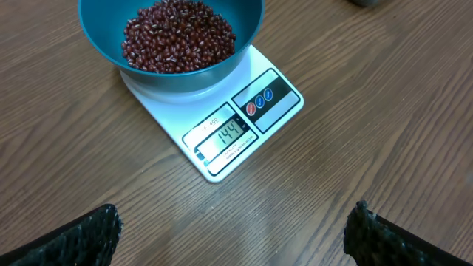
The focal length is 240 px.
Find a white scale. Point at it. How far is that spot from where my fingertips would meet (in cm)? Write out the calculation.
Where the fingertips would meet: at (235, 218), depth ≈ 9.5 cm
White scale: at (219, 120), depth ≈ 27.0 cm
Forward = object depth - fingertip depth = 27.0 - 9.5 = 17.5 cm
Right of the fingertips ≈ -2.0 cm
Down from the fingertips ≈ -4.8 cm
Straight-line distance = sqrt(forward^2 + right^2 + down^2) = sqrt(17.5^2 + (-2.0)^2 + (-4.8)^2) = 18.3 cm
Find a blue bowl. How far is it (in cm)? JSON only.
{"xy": [106, 15], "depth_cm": 24.3}
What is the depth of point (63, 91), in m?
0.29
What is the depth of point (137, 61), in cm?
25.0
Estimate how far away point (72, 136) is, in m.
0.27
